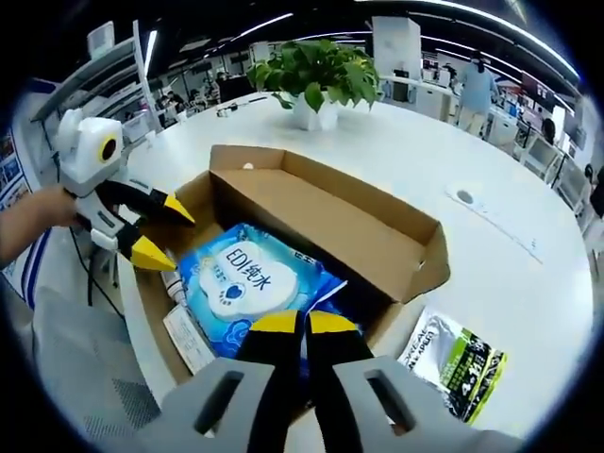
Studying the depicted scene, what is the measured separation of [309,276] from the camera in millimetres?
147

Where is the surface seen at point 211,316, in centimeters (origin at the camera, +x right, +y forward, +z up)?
(-7.6, 14.0, -7.8)

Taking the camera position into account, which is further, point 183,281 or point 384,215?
point 384,215

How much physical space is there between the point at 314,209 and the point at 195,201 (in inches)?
7.11

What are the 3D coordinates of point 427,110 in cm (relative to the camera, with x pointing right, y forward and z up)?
(179.0, 212.2, 162.1)

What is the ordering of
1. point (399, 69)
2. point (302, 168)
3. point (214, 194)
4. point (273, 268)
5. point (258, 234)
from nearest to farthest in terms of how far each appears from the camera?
point (273, 268) → point (258, 234) → point (214, 194) → point (302, 168) → point (399, 69)

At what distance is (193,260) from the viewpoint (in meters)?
0.200

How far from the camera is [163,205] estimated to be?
188 mm

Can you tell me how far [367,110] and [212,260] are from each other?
811mm

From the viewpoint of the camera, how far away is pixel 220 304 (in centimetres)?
14.5

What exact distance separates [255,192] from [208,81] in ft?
21.529

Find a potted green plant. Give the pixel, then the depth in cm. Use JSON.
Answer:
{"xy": [315, 81], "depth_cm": 40.7}

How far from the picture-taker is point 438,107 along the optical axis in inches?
76.86

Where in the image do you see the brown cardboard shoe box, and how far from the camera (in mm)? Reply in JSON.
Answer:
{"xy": [377, 237], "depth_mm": 211}

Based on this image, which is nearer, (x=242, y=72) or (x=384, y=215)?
(x=384, y=215)

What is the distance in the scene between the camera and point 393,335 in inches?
6.75

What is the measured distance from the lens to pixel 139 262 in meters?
0.133

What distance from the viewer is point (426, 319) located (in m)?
0.174

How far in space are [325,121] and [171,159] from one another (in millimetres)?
554
